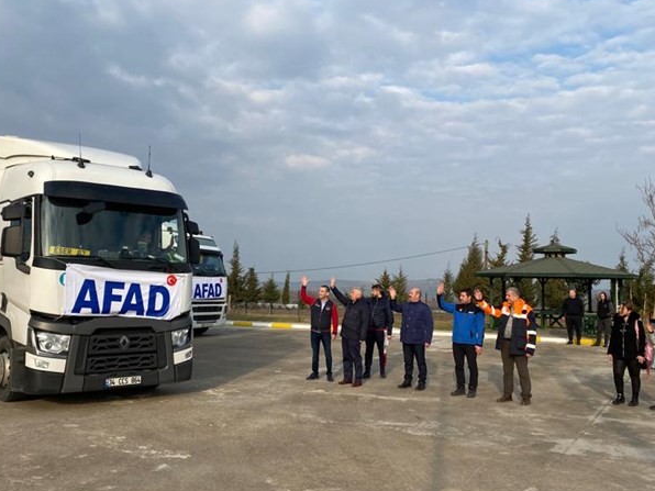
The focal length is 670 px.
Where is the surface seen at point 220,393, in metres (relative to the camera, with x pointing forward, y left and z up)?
(10.38, 1.67, -2.30)

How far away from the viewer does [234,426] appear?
801cm

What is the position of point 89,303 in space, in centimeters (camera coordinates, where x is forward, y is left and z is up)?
(841, 301, -74)

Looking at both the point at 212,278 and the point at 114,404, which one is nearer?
the point at 114,404

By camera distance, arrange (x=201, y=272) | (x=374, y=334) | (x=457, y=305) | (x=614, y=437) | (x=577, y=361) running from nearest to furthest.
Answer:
(x=614, y=437)
(x=457, y=305)
(x=374, y=334)
(x=577, y=361)
(x=201, y=272)

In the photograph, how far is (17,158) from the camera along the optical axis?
9.93 m

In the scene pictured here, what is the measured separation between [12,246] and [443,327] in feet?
70.4

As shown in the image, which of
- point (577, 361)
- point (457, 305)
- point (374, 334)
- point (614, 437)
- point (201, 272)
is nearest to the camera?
point (614, 437)

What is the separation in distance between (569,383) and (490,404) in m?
3.14

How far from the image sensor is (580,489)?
19.3 ft

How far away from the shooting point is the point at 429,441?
753 centimetres

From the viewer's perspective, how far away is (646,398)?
1083 cm

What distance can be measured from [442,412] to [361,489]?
147 inches

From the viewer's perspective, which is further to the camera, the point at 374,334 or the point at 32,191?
the point at 374,334

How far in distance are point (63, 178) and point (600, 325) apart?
15984 mm

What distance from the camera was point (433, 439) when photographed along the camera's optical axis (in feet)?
24.9

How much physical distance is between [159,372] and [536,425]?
4978 millimetres

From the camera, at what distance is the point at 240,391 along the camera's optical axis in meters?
10.6

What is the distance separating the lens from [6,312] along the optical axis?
355 inches

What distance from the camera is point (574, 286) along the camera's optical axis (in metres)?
25.5

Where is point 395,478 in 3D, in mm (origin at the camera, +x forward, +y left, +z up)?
(6070, -609, -2103)

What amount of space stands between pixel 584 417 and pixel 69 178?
7.68m

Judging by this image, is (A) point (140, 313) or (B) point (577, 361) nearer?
(A) point (140, 313)
